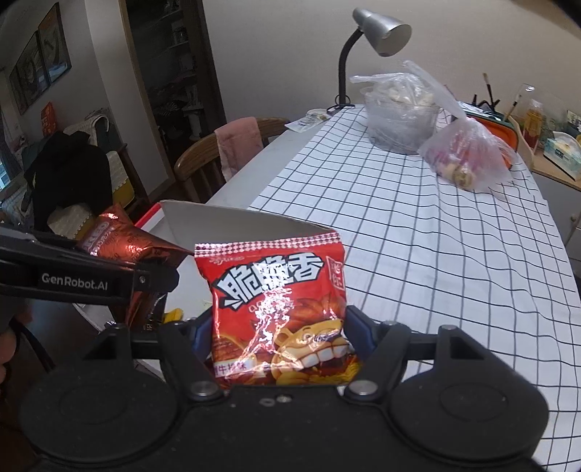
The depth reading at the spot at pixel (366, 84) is 0.618 m.
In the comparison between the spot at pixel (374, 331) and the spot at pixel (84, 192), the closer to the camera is the spot at pixel (374, 331).
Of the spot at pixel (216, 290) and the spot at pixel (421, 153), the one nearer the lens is the spot at pixel (216, 290).
